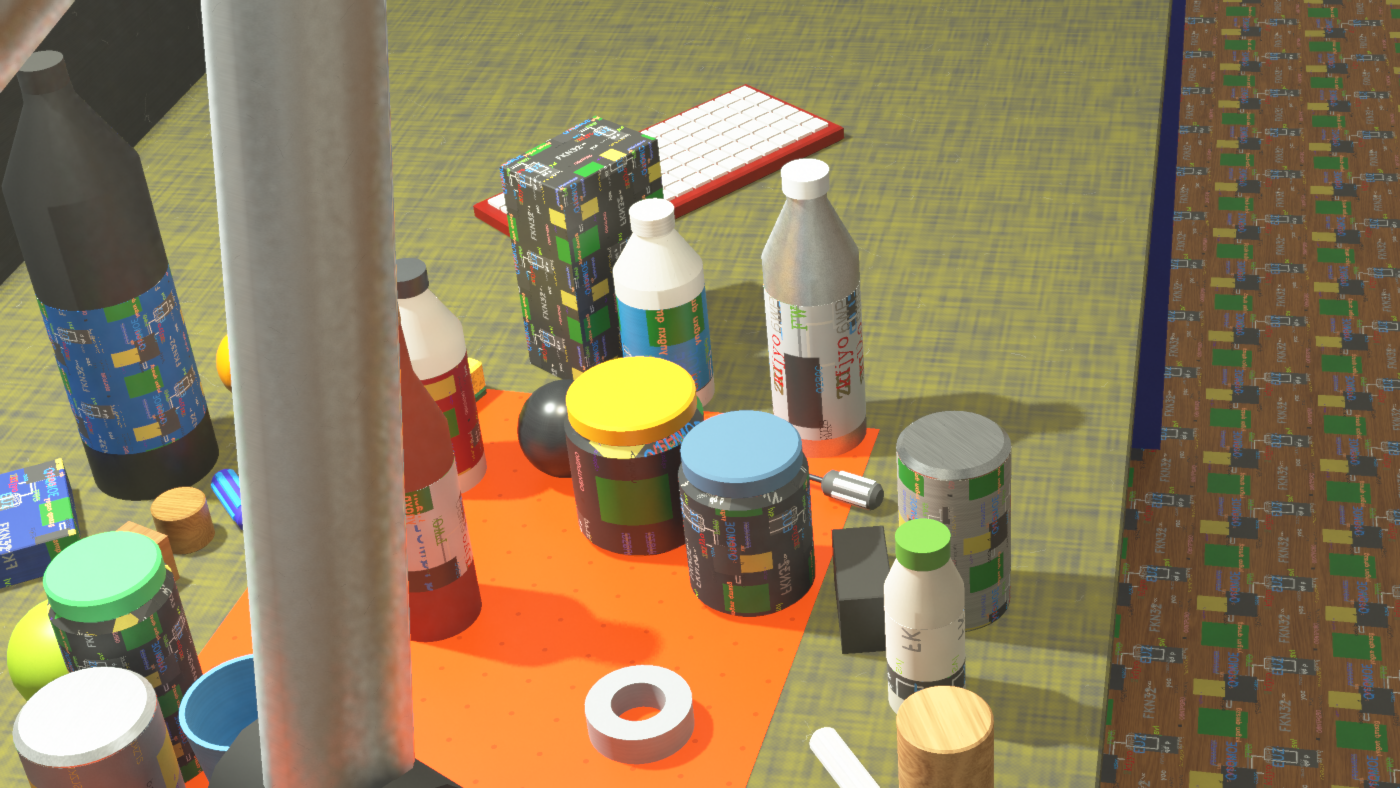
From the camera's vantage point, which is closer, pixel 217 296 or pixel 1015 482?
pixel 1015 482

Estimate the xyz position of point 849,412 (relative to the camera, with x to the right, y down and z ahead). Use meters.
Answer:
(0.100, 0.012, 1.340)

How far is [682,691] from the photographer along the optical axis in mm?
1147

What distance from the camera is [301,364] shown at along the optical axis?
82.3 cm

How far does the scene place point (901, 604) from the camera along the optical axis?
1094 mm

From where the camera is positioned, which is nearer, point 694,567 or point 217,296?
point 694,567

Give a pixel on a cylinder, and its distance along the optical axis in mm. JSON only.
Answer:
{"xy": [183, 519], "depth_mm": 1309}

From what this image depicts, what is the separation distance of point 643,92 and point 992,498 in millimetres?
810

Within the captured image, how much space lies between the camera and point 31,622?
1176 millimetres

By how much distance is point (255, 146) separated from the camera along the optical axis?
2.568 feet

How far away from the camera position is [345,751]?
913 millimetres

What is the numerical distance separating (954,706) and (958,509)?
0.136 meters

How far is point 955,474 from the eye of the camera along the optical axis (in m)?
1.129

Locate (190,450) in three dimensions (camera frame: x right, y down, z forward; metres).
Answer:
(-0.352, 0.039, 1.378)

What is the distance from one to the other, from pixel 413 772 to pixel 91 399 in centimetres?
50.4

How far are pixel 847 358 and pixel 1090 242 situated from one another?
332 millimetres

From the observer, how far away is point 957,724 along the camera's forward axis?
1036 mm

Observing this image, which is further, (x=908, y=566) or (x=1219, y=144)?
(x=1219, y=144)
